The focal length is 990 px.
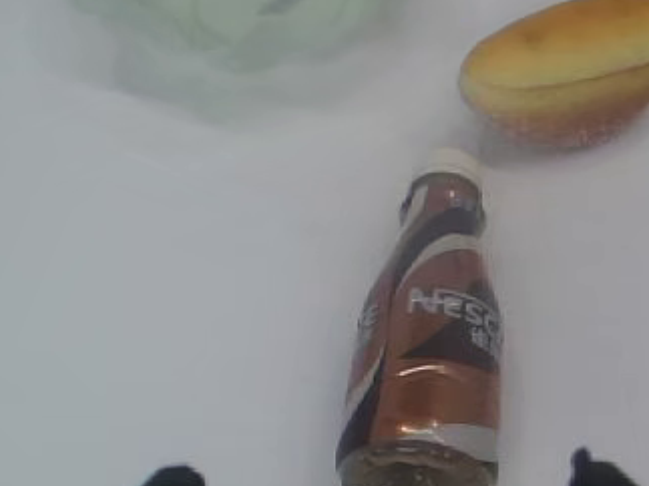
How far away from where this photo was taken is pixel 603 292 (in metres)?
0.424

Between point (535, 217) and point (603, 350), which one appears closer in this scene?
point (603, 350)

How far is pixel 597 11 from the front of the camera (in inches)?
17.87

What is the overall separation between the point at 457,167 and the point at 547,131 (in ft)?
0.189

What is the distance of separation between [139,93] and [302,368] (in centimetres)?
20.3

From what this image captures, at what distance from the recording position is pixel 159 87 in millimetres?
541

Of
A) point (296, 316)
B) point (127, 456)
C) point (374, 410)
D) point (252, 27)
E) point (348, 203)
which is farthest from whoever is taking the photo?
point (252, 27)

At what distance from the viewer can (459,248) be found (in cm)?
39.2

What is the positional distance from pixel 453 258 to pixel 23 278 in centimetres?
20.4

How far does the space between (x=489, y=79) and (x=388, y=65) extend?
10.0 cm

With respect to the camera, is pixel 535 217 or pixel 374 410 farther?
pixel 535 217

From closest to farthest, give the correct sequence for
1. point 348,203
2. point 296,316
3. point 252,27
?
1. point 296,316
2. point 348,203
3. point 252,27

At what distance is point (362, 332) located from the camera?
37.5cm

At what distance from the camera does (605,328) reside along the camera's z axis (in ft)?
1.352

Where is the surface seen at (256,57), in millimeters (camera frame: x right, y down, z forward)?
(-37, -102, 547)

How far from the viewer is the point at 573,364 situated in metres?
0.402

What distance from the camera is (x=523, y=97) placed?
1.460 ft

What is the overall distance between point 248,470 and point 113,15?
0.847 ft

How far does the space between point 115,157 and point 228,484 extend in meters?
0.198

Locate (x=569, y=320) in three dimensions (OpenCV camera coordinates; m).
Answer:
(0.105, 0.033, 0.417)

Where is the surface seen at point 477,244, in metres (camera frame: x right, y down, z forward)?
(0.063, 0.000, 0.403)

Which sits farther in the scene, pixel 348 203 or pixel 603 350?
pixel 348 203

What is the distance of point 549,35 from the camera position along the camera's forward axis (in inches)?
17.59
